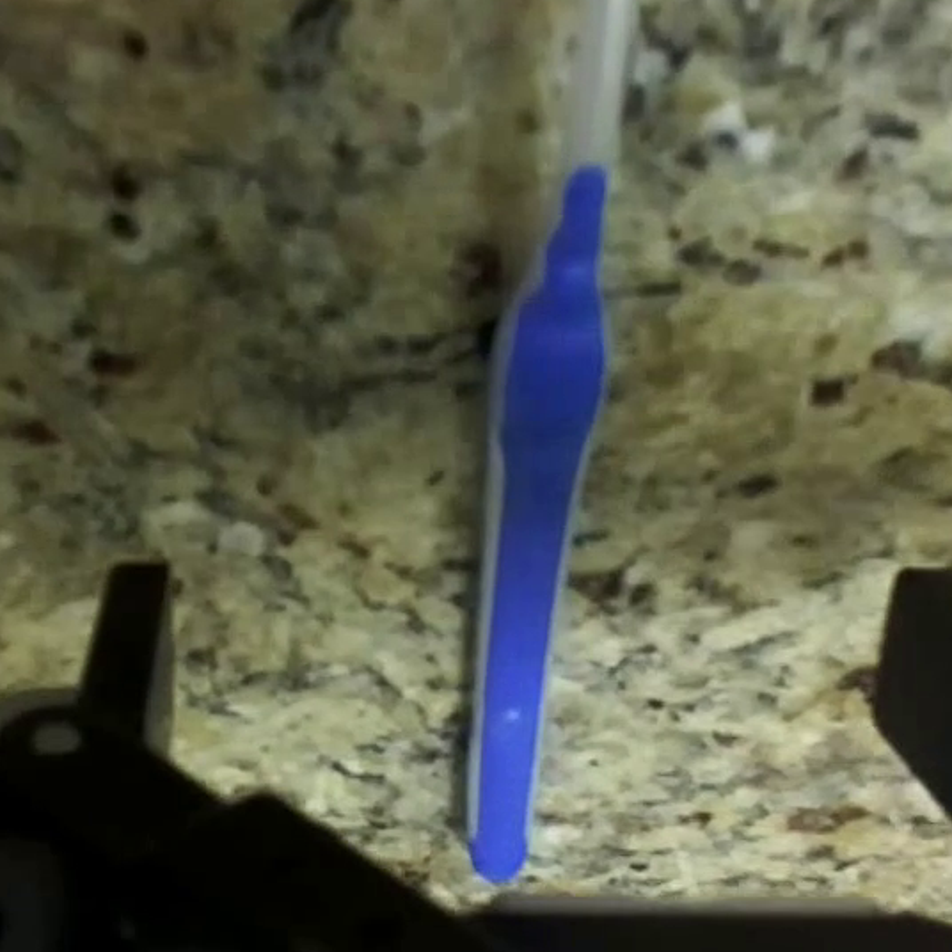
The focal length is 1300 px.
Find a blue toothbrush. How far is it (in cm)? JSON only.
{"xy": [549, 386], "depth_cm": 14.4}
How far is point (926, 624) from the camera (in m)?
0.150
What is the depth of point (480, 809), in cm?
20.7
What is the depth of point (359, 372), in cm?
15.7
